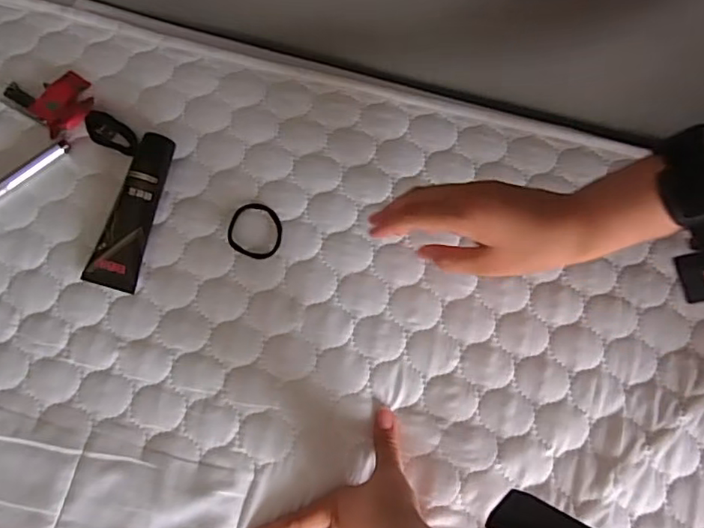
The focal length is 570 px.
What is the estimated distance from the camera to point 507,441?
1.417ft

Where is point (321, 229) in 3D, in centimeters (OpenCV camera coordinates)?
(-2.6, -2.8, 47.6)

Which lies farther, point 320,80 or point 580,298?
point 320,80

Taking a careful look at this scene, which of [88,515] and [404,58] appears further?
[404,58]

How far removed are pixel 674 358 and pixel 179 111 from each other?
46.2cm

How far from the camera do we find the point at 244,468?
430 mm

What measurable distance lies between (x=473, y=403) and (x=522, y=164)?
0.683 feet

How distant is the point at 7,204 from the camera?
48.5cm

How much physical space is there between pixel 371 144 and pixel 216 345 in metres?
0.214

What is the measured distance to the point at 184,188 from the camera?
0.489m

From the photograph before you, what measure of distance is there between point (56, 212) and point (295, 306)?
0.222 meters

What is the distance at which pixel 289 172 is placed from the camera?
0.490 meters

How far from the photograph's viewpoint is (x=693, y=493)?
42.5 cm

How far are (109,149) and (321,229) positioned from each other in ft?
0.650

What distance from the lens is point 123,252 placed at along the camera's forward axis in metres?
0.461

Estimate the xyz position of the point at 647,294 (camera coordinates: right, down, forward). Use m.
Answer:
(0.238, 0.024, 0.458)

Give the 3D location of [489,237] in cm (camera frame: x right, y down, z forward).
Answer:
(8.9, -1.7, 36.9)

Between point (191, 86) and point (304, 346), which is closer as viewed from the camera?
point (304, 346)

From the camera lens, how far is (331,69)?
52.3 cm

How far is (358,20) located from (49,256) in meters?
0.324

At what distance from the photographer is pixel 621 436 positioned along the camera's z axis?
43.1 centimetres
